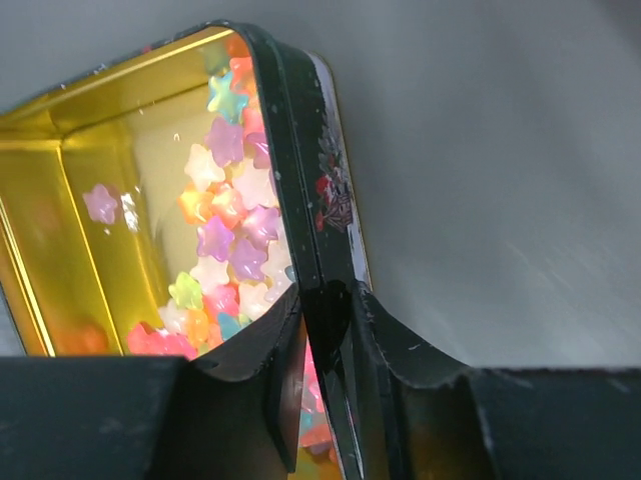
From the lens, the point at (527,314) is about 14.6 centimeters away.
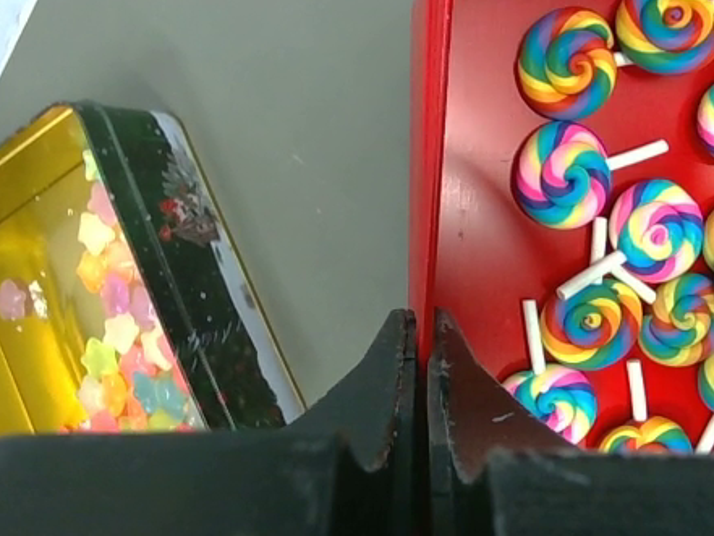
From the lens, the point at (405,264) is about 25.8 centimeters away.
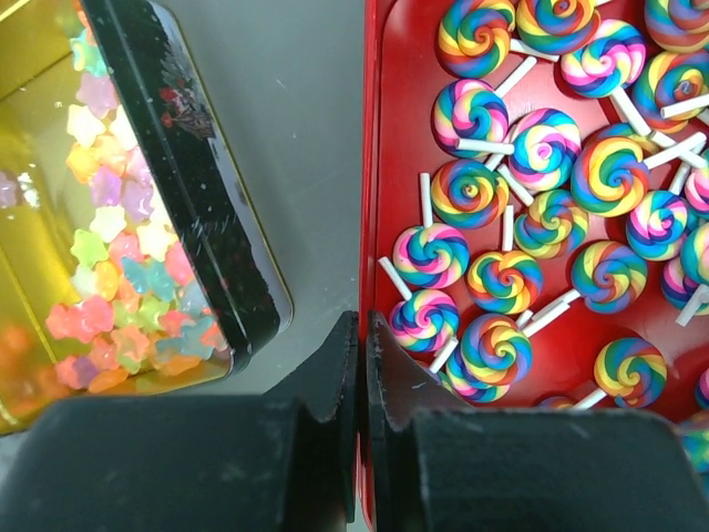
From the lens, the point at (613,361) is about 16.9 centimeters away.
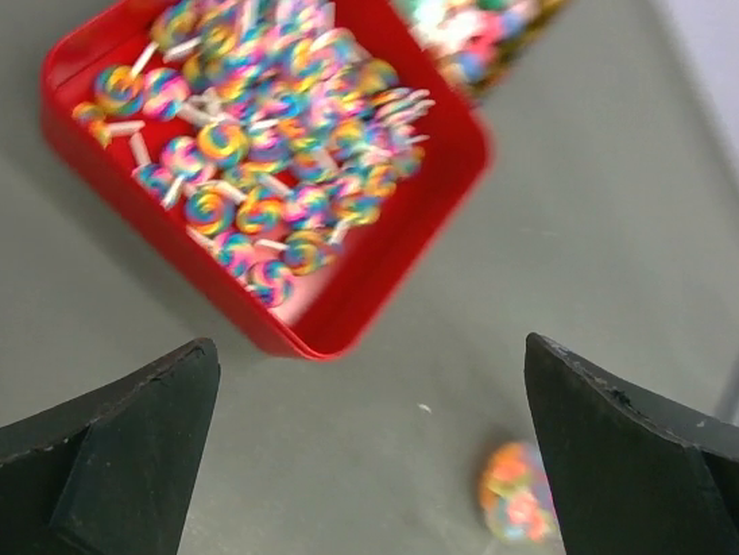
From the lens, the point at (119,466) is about 9.2 centimeters away.
